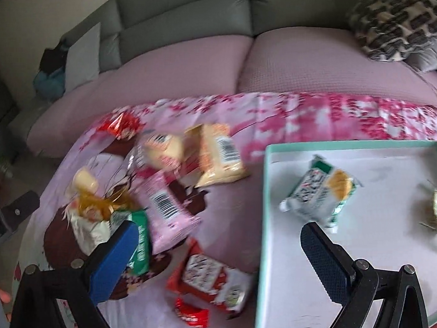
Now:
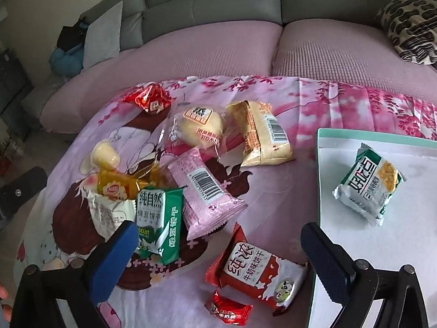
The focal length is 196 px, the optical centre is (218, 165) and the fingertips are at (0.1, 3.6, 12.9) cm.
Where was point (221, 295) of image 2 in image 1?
[183, 301]
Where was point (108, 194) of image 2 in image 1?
[87, 217]
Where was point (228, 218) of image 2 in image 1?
[187, 234]
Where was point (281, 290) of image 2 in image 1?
[230, 296]
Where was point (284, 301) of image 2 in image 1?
[235, 306]
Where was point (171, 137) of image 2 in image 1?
[138, 163]
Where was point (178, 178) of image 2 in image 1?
[143, 201]
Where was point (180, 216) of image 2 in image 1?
[146, 233]
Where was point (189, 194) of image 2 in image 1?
[151, 215]
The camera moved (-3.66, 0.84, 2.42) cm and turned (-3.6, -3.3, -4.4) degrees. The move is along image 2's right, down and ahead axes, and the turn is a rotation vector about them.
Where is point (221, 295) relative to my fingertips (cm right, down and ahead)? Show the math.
Same point in image 1: (183, 301)
Lens distortion: too large to triangulate
Depth ≈ 14.9 cm
Right of the camera ≈ 0.3 cm
Down from the camera ≈ 11.8 cm
Offset = (right, down, depth) - fingertips = (0.3, 11.8, 14.9) - (0.1, 3.6, 12.9) = (0.2, 8.2, 2.0) cm
Between the fingers? no
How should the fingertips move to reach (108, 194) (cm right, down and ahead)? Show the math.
Same point in image 1: (87, 217)
Lens distortion: too large to triangulate
Depth ≈ 20.3 cm
Right of the camera ≈ -13.0 cm
Down from the camera ≈ 3.5 cm
Offset = (right, down, depth) - fingertips = (-13.0, 3.5, 20.3) - (0.1, 3.6, 12.9) = (-13.1, -0.1, 7.4) cm
Between the fingers? no
